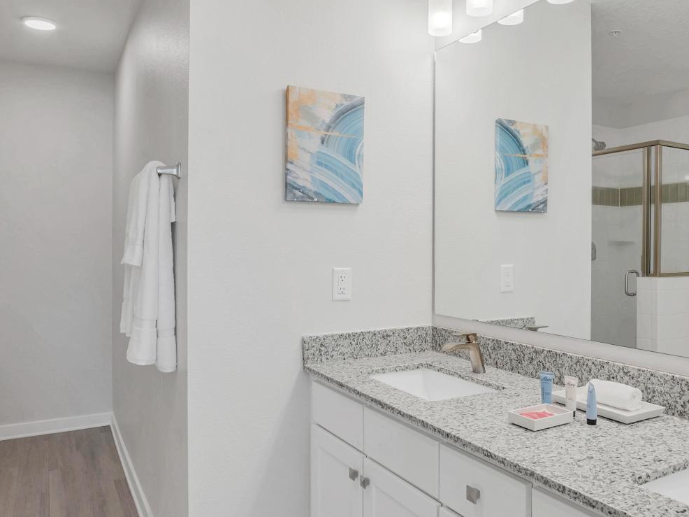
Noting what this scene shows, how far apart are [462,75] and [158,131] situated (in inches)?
48.2

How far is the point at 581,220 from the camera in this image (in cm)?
183

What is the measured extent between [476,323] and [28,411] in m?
3.34

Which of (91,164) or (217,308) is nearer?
(217,308)

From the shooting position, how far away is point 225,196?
204 centimetres

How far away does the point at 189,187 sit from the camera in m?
1.99

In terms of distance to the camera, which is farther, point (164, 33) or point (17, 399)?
point (17, 399)

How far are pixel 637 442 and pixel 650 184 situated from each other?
0.71 meters

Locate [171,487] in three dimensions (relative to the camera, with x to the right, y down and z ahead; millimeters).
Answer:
(-626, 839, 2266)

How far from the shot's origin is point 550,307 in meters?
1.94

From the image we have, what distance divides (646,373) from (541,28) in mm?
1139

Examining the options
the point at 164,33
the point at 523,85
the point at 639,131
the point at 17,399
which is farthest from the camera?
the point at 17,399

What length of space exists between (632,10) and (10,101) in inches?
152

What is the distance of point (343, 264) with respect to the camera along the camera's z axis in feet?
7.37

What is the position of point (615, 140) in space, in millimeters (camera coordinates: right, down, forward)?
(781, -337, 1677)

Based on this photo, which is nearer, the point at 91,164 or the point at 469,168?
the point at 469,168

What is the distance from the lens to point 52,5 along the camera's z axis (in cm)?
315

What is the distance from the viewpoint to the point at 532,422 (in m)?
1.38

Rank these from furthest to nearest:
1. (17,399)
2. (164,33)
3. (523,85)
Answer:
(17,399) → (164,33) → (523,85)

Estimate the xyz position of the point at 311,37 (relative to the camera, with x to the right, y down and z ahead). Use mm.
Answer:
(-113, -789, 2177)

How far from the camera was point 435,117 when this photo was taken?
2.42m

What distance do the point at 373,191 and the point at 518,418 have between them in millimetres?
1132

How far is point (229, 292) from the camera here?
206 centimetres
